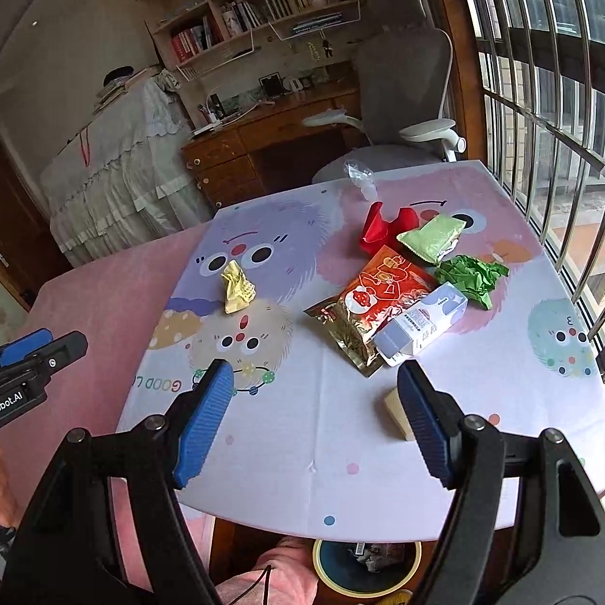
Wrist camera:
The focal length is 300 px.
For the crumpled yellow wrapper located at (237, 289) to get to the red snack bag located at (382, 289), it must be dragged across the image to the right.
For the pale green packet to get to the crumpled yellow wrapper located at (237, 289), it must be dragged across the image to the left.
For it to be horizontally centred in the picture, the white milk carton located at (425, 325) would have to travel to the left.
the depth move for the crumpled yellow wrapper located at (237, 289) to reach the white milk carton located at (425, 325), relative to the camera, is closer
Horizontal move in the image needed to bring the crumpled yellow wrapper located at (237, 289) to the red wrapper located at (384, 224): right.
toward the red wrapper located at (384, 224), the camera-relative depth direction for the white milk carton located at (425, 325): farther
Toward the red wrapper located at (384, 224), the white milk carton located at (425, 325) must move in the image in this vertical direction: up.
